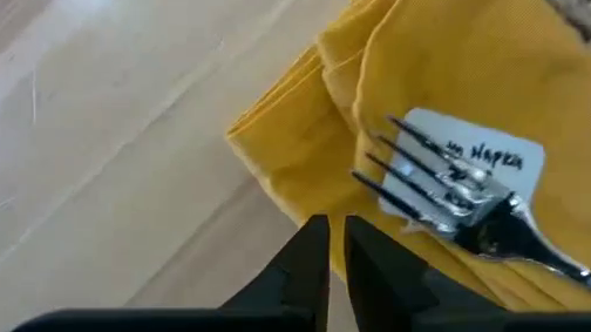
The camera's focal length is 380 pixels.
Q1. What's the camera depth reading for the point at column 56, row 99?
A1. around 14.9 cm

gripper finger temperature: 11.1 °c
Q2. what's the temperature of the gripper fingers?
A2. 11.1 °c

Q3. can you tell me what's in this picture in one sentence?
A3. a shiny metal fork and a white label with handwriting lie on a folded yellow cloth on a pale surface, with black gripper fingers at the bottom.

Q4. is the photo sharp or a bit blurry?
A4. a bit blurry

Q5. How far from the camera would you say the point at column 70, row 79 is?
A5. around 14.9 cm

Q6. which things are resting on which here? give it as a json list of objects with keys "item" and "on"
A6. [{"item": "fork", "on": "yellow cloth"}, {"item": "white label", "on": "yellow cloth"}, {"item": "yellow cloth", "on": "pale surface"}]

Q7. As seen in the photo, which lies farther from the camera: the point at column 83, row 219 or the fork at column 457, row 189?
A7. the point at column 83, row 219

